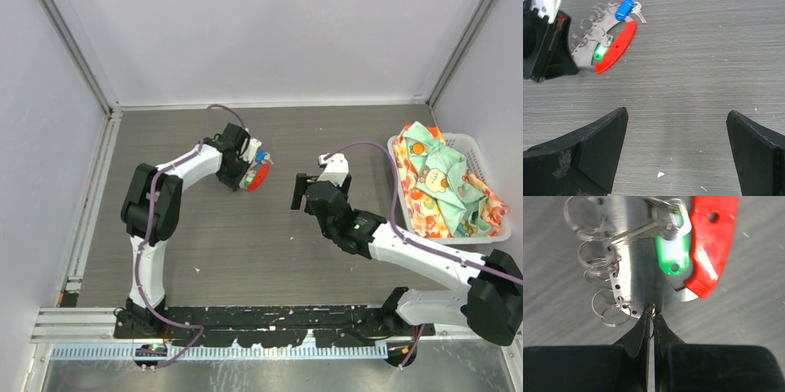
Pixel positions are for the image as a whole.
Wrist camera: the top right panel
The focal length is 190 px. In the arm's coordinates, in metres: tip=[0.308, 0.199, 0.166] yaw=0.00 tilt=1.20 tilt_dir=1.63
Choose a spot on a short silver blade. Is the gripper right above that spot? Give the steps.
Short silver blade: pixel (640, 16)
Going straight down, the gripper lands at: (693, 134)
Error right in the image ≈ -0.091 m
Error up in the image ≈ 0.217 m
Image right, in the arm's axes = (cos(yaw), sin(yaw)) = (cos(0.00), sin(0.00)) = (1.000, 0.000)
Image up, in the arm's axes = (-sin(yaw), cos(yaw)) = (0.000, 1.000)
Move = error right × image right + error up × image up = -0.091 × (1.000, 0.000) + 0.217 × (0.000, 1.000) = (-0.091, 0.217) m
Target = tip + move = (0.308, 0.199) + (-0.091, 0.217) = (0.217, 0.416) m
Length of the move = √((-0.091)² + 0.217²) = 0.235 m
Lined up (within 0.02 m)? 0.235 ≥ 0.02, so no
